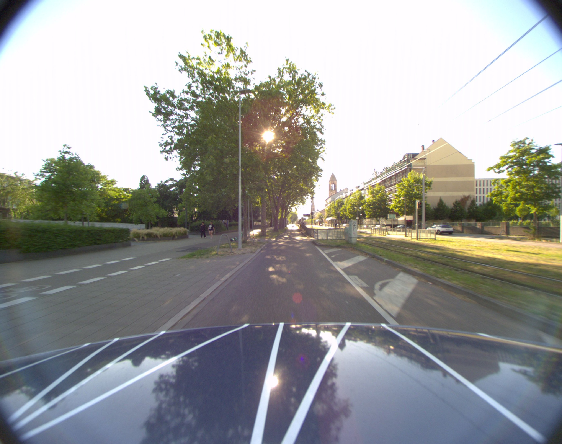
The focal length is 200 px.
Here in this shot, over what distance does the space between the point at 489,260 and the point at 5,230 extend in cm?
1895

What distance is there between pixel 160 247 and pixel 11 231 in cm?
603

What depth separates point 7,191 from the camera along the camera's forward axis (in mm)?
38569

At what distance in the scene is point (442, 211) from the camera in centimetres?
4275

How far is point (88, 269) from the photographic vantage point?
264 inches

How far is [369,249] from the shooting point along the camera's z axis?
34.8ft

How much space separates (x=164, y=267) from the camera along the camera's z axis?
717cm

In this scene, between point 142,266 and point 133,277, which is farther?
point 142,266

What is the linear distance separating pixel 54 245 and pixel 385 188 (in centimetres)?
5902

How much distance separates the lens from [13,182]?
37154mm

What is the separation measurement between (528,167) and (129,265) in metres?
31.1

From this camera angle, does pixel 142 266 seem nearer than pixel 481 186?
Yes

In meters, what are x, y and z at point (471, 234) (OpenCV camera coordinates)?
(25.99, 1.46, 27.03)

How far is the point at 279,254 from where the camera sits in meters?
10.2

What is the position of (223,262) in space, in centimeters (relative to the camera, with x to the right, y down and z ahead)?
(-244, 158, 818)

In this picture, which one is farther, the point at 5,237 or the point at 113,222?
the point at 113,222

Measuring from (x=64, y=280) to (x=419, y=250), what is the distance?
15.4 meters

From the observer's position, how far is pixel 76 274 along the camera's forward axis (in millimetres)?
6054

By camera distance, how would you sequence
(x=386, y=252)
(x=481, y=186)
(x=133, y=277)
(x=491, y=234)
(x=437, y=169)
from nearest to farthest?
1. (x=133, y=277)
2. (x=386, y=252)
3. (x=491, y=234)
4. (x=437, y=169)
5. (x=481, y=186)

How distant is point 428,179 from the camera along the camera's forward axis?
122 ft

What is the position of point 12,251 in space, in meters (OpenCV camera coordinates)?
(-9.54, 0.95, 6.98)

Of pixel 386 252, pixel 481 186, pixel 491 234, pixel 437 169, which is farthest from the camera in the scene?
pixel 481 186

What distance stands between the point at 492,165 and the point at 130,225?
53763mm
